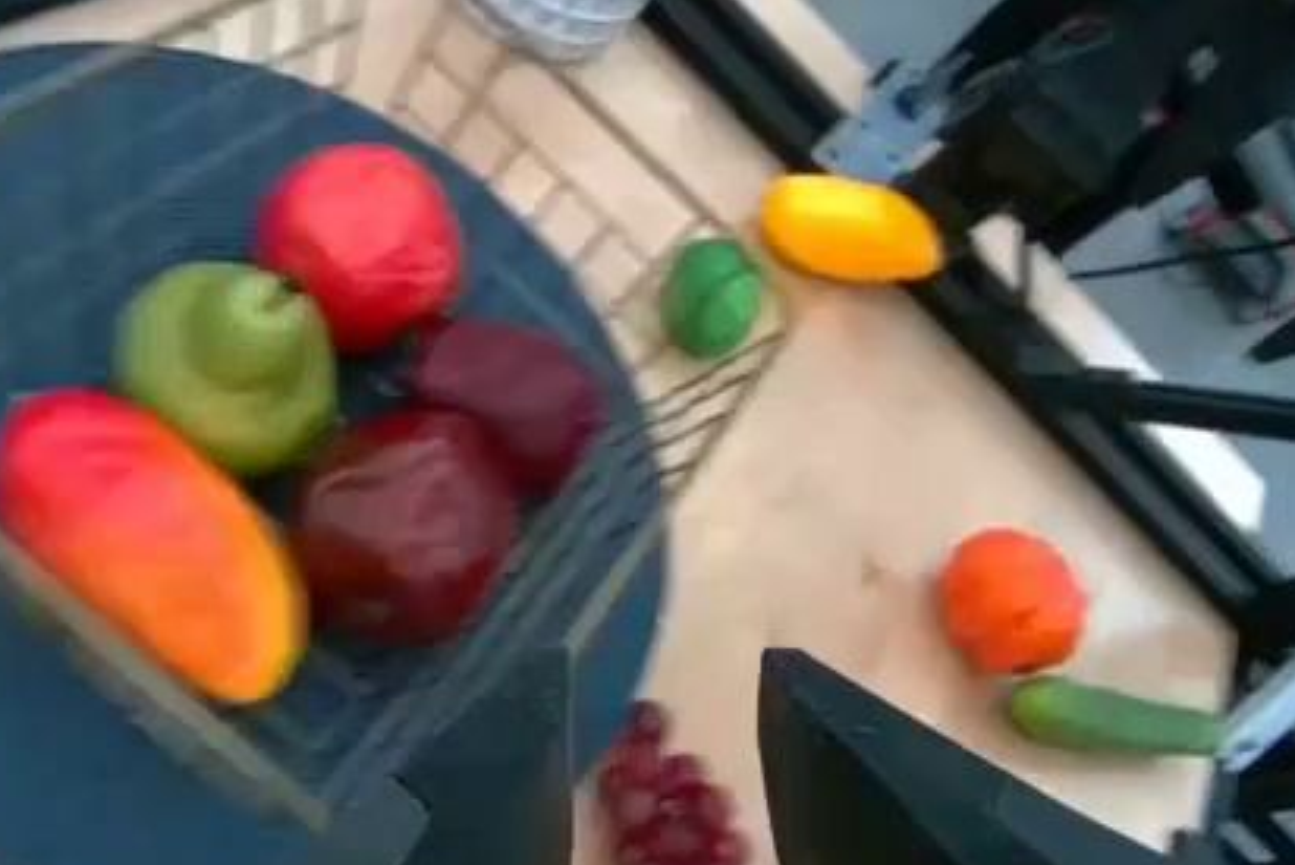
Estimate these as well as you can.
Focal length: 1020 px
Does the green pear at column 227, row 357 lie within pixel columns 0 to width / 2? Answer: Yes.
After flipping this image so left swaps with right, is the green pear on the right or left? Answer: Right.
